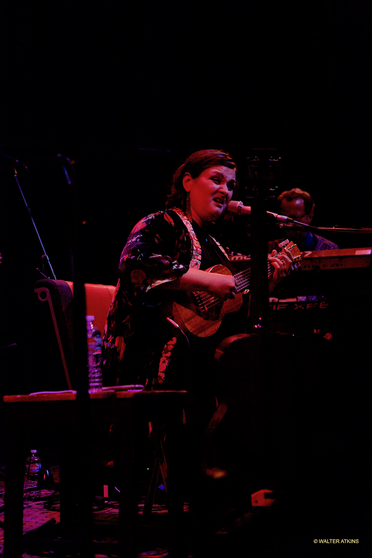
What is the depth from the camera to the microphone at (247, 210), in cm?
644.7
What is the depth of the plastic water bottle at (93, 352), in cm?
617.9
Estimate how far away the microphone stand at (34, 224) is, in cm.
692.8
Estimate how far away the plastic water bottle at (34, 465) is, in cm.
722.9
